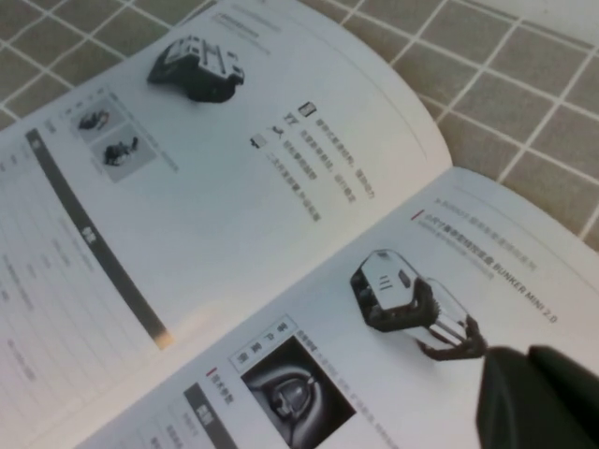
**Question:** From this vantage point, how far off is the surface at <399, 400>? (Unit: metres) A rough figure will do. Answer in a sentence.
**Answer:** The surface at <399, 400> sits 0.24 m from the camera.

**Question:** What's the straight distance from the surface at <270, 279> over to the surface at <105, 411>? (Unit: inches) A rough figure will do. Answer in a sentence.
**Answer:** The straight-line distance between the surface at <270, 279> and the surface at <105, 411> is 4 in.

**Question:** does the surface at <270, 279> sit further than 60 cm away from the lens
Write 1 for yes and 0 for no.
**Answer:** 0

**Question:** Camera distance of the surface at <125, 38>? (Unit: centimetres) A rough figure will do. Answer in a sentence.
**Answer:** Seen from the camera, the surface at <125, 38> lies at a depth of 37 cm.

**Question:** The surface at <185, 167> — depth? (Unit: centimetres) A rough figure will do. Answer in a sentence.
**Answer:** The surface at <185, 167> appears at a camera distance of 31 cm.

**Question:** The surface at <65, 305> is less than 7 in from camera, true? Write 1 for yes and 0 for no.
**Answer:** 0

